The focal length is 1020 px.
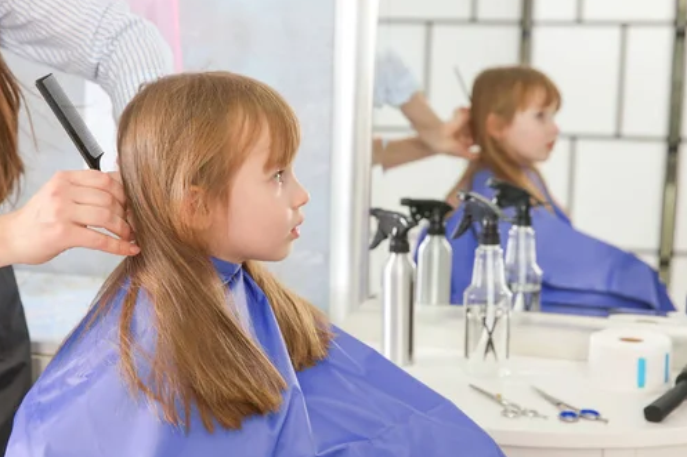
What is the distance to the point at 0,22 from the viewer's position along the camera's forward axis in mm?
1756

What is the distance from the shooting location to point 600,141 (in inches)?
69.2

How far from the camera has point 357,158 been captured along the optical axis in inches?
75.9

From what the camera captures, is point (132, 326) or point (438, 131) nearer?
point (132, 326)

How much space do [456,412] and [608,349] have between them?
0.47m

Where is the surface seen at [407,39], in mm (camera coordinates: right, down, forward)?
(116, -346, 1866)

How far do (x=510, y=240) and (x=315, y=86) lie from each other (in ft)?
1.58

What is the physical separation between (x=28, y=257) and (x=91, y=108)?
952 mm

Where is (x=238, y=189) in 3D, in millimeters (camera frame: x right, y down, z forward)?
(-125, -46, 1215)

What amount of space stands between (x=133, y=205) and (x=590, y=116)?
0.88 meters

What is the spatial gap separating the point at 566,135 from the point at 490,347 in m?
0.39

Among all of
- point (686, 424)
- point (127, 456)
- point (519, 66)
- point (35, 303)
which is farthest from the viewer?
point (35, 303)

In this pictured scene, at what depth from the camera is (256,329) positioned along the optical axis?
51.0 inches

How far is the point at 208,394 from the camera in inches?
44.5

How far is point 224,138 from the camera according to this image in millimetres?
1192

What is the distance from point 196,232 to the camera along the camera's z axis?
48.0 inches

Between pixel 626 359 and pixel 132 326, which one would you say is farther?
pixel 626 359

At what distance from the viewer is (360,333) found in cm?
194

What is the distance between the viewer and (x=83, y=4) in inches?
74.6

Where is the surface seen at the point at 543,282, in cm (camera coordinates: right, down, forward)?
(36, 10, 185)

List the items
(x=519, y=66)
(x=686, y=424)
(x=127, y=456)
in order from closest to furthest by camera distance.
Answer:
(x=127, y=456) < (x=686, y=424) < (x=519, y=66)

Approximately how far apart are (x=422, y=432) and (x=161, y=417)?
0.32 meters

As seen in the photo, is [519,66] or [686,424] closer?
[686,424]
